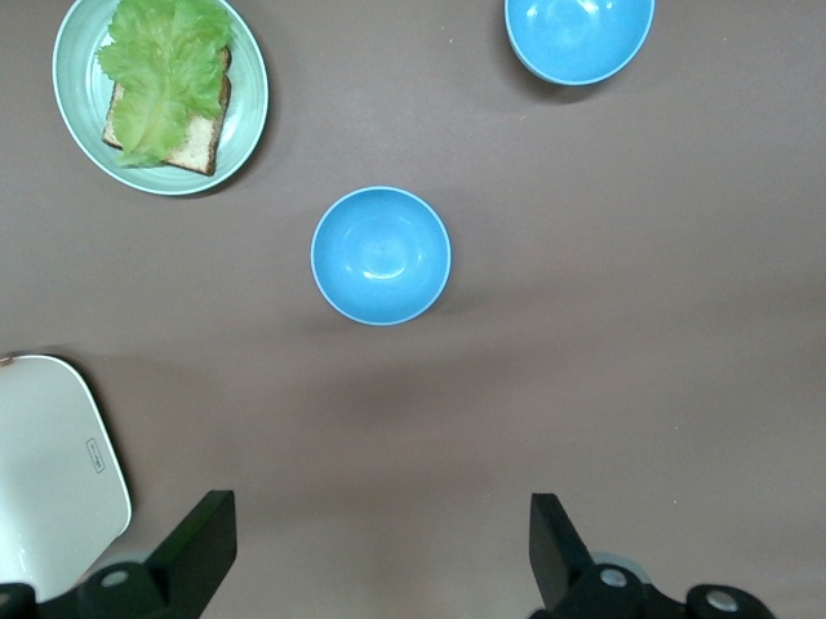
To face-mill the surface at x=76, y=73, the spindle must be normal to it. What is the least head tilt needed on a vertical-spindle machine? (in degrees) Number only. 30
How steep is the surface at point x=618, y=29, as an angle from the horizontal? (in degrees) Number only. 44
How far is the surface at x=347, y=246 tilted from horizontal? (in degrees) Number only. 29
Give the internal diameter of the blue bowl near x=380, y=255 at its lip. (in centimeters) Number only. 12.3
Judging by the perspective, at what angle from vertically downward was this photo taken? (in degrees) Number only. 12
